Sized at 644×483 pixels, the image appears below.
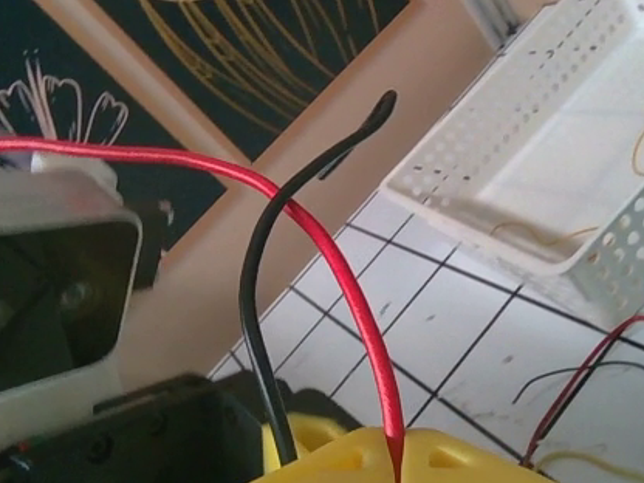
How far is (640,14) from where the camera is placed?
0.58m

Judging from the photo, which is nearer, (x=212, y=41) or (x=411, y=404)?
(x=411, y=404)

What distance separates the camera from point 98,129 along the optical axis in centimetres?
68.8

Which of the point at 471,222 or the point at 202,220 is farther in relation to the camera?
the point at 202,220

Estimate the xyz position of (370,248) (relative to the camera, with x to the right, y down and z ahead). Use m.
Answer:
(0.054, 0.008, 0.660)

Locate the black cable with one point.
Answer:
[250,267]

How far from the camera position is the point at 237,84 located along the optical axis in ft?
2.42

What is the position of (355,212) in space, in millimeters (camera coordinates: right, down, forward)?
(42, -35, 744)

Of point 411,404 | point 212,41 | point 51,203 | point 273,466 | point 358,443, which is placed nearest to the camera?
point 358,443

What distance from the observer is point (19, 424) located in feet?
0.50

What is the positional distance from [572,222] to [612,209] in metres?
0.03

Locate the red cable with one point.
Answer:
(203, 164)

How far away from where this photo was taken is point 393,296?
0.57 m

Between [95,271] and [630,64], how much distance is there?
22.63 inches

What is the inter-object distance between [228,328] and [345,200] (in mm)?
221

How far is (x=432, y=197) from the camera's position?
0.57 meters

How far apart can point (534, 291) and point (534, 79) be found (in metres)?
0.24

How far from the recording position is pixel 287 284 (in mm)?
736

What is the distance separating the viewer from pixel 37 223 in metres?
0.13
